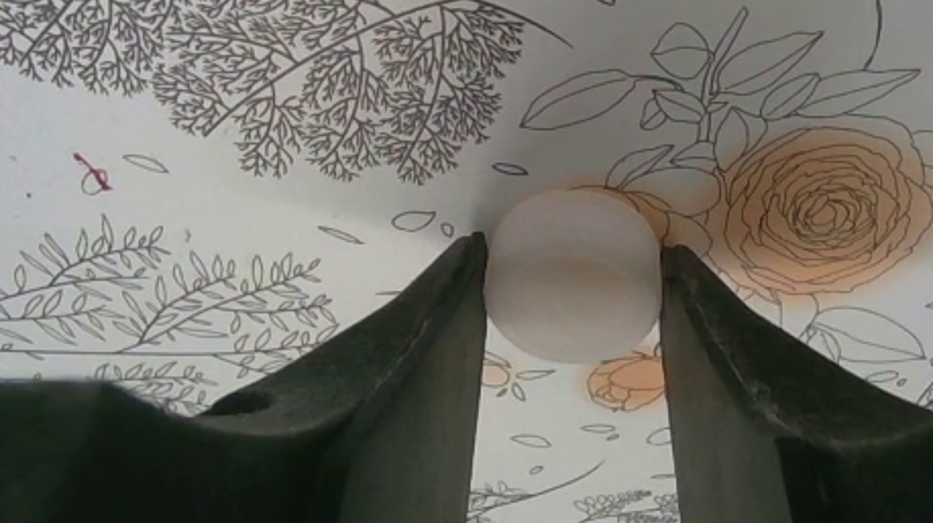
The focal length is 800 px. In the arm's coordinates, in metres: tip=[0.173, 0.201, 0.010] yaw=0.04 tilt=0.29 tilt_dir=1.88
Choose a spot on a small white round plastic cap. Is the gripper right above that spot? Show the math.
Small white round plastic cap: at (571, 292)
Spot straight below the gripper: (573, 260)
Gap right in the picture ≈ 0.001 m
Gap up in the picture ≈ 0.002 m
Picture right, in the arm's axes = (cos(yaw), sin(yaw)) = (cos(0.04), sin(0.04)) = (0.999, 0.040)
Picture up, in the arm's axes = (-sin(yaw), cos(yaw)) = (-0.040, 0.999)
Move = gap right * picture right + gap up * picture up = 0.001 * (0.999, 0.040) + 0.002 * (-0.040, 0.999) = (0.001, 0.002) m
Goal = tip + move = (0.173, 0.201) + (0.001, 0.002) = (0.174, 0.203) m
Length of the move = sqrt(0.001^2 + 0.002^2) = 0.002 m
Lined up (within 0.02 m)? 0.002 < 0.02, so yes
